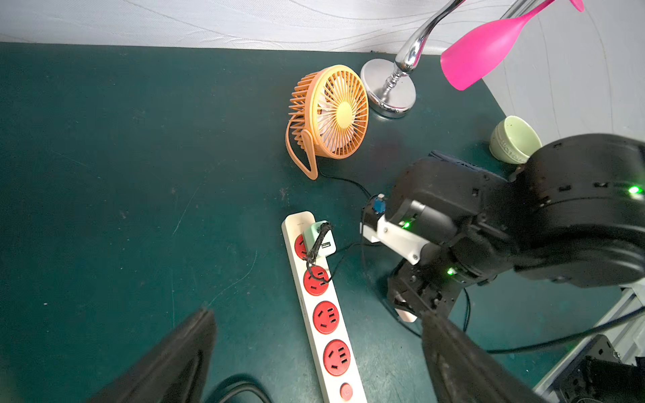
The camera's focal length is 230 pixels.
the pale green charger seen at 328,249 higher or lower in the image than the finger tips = higher
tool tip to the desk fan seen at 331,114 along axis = 28 centimetres
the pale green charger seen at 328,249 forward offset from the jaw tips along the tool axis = 16 centimetres
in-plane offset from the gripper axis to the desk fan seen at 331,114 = right: 2 centimetres, up: 4 centimetres
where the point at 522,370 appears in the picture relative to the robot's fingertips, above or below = below
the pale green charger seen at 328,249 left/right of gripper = right
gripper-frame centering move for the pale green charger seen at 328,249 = right: 1 centimetre / down: 9 centimetres
